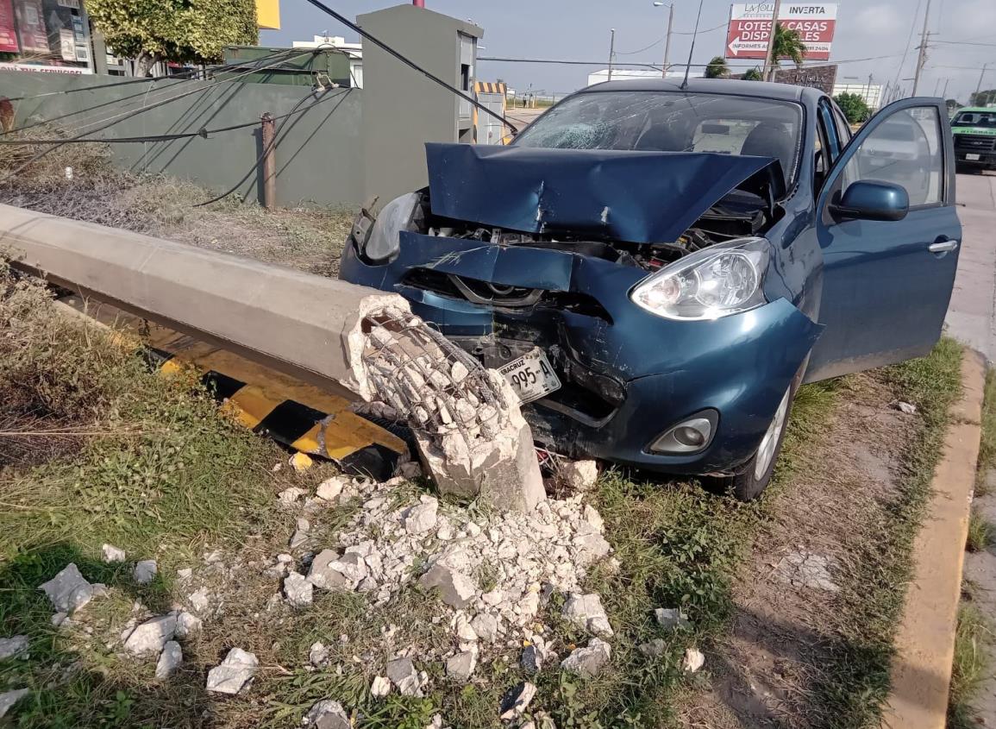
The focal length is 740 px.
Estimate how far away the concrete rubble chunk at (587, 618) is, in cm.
231.6
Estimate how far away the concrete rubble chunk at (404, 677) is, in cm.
206.8
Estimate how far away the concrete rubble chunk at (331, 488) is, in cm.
291.4
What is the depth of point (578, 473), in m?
3.025
